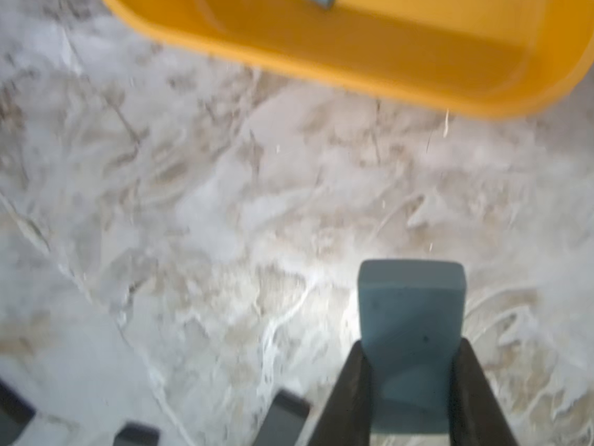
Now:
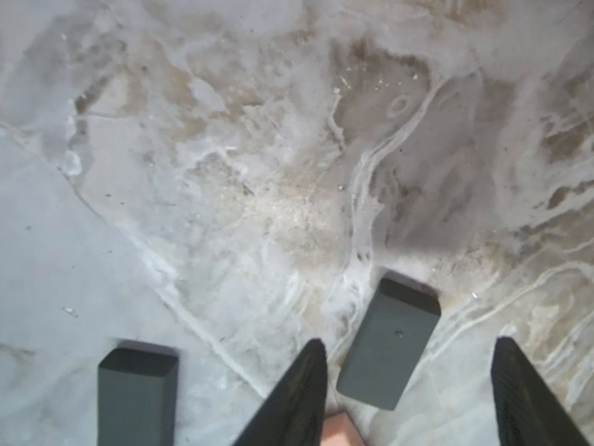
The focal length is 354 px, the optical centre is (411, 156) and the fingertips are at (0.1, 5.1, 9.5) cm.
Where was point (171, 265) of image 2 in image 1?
[163, 377]
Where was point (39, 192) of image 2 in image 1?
[102, 332]
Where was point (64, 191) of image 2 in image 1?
[115, 332]
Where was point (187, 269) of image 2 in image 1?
[171, 380]
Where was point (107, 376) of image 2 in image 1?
[118, 443]
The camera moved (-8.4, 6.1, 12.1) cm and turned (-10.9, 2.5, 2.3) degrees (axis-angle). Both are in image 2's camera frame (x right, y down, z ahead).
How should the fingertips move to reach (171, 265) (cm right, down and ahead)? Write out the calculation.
In image 1: (163, 377)
Lens distortion: small, but non-square pixels can throw off triangulation
Depth ≈ 13.1 cm
Right of the camera ≈ -8.9 cm
Down from the camera ≈ 3.7 cm
Offset = (right, down, depth) - fingertips = (-8.9, 3.7, 13.1) - (0.1, 5.1, 9.5) = (-9.0, -1.4, 3.6) cm
Between the fingers? no
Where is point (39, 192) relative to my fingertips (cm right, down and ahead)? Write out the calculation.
In image 1: (102, 332)
Lens distortion: small, but non-square pixels can throw off triangulation
Depth ≈ 12.4 cm
Right of the camera = (x - centre x) · depth / focal length = (39 - 411) · 12.4 / 354 = -13.0 cm
Down from the camera = (y - centre y) · depth / focal length = (192 - 156) · 12.4 / 354 = 1.3 cm
Offset = (right, down, depth) - fingertips = (-13.0, 1.3, 12.4) - (0.1, 5.1, 9.5) = (-13.1, -3.8, 2.9) cm
Between the fingers? no
